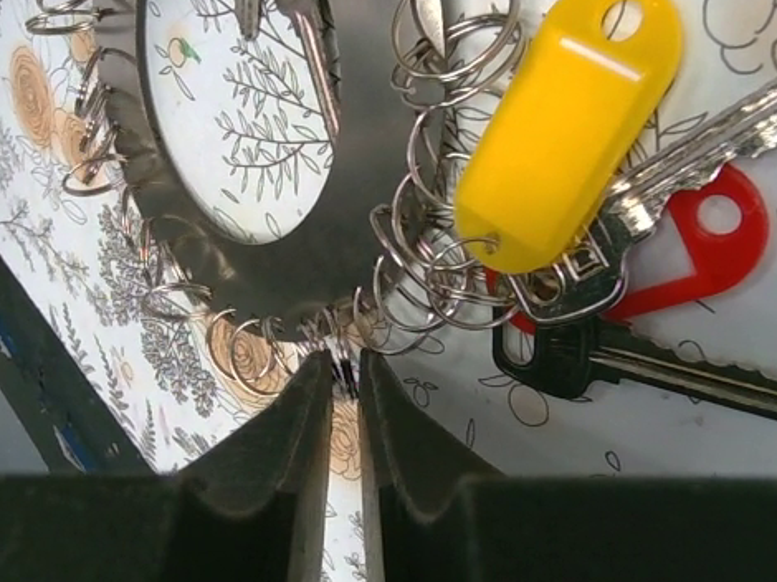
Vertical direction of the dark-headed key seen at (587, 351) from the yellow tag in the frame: down
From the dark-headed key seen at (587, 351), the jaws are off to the left as seen in the photo.
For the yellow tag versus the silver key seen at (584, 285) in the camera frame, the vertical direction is up.
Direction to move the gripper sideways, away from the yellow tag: left.
